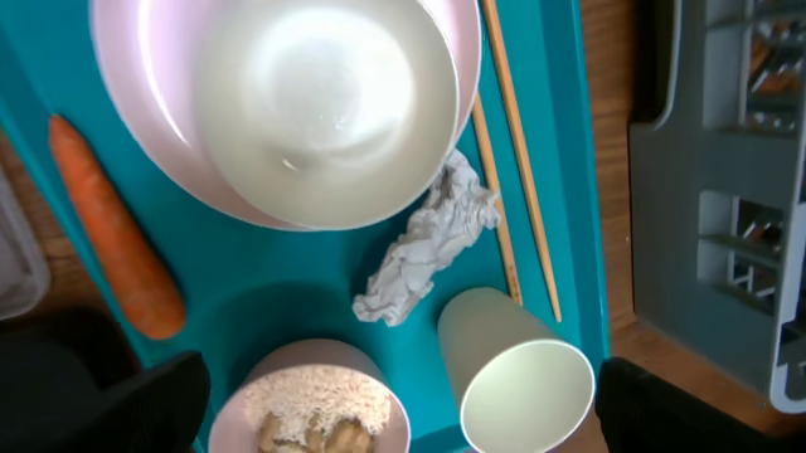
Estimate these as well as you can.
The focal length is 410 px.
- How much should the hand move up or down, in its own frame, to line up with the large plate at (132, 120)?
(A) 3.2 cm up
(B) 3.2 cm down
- (A) 3.2 cm up
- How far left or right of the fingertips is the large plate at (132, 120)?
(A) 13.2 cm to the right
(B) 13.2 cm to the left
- (B) 13.2 cm to the left
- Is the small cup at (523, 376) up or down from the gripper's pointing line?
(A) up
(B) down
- (B) down
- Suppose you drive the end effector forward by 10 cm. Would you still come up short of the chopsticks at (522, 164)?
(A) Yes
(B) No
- (A) Yes
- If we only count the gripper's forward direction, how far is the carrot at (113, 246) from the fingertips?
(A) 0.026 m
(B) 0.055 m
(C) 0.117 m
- (C) 0.117 m
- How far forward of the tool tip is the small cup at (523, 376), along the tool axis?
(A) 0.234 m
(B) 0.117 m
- (B) 0.117 m
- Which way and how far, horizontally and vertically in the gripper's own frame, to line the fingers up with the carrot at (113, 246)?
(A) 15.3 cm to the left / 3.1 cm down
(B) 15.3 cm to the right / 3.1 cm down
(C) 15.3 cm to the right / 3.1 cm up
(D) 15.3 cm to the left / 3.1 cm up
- (A) 15.3 cm to the left / 3.1 cm down
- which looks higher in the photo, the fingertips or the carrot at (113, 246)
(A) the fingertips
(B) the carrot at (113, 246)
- (B) the carrot at (113, 246)
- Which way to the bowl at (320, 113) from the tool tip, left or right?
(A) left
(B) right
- (A) left
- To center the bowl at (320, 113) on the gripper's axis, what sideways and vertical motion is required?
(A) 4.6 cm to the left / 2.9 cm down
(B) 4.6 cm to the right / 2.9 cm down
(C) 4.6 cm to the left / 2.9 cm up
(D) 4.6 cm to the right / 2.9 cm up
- (C) 4.6 cm to the left / 2.9 cm up
